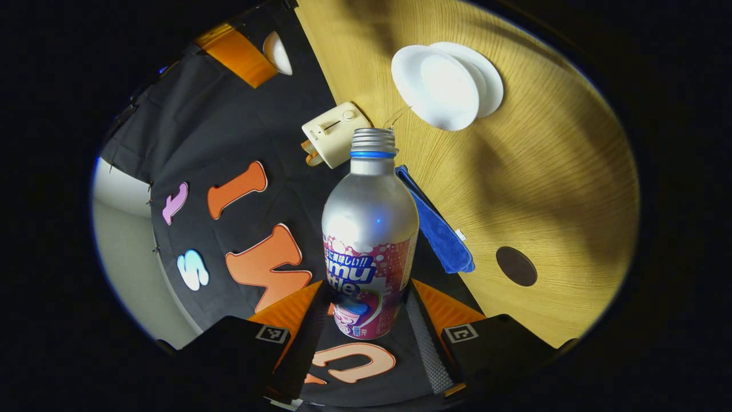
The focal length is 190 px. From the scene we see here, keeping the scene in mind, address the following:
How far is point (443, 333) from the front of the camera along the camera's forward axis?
6.4cm

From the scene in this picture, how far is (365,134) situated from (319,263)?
49.4cm

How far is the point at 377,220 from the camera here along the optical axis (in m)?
0.090

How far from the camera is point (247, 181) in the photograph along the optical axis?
50.8cm

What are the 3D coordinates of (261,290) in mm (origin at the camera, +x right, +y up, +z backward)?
(-344, -304, -480)

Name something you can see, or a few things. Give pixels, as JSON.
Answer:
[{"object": "dark round coaster", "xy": [516, 266]}, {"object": "thin trickle", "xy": [397, 114]}, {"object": "silver water bottle", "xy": [369, 223]}, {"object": "white teacup", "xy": [437, 86]}]

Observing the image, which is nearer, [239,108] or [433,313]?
[433,313]

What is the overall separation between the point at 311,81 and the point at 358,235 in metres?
0.635

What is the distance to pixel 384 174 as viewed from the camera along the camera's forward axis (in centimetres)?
9.9

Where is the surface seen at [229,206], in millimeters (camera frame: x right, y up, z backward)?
(-464, 11, -504)

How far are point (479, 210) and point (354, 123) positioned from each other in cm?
34.9

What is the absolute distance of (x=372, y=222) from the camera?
0.296 feet

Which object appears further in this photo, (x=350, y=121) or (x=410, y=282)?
(x=350, y=121)

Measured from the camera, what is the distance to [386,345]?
1.375 feet

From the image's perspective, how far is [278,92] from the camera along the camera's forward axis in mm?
431

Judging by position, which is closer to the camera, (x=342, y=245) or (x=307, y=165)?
(x=342, y=245)

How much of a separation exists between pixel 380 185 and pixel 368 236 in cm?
3.1

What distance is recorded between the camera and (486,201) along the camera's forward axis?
218 millimetres
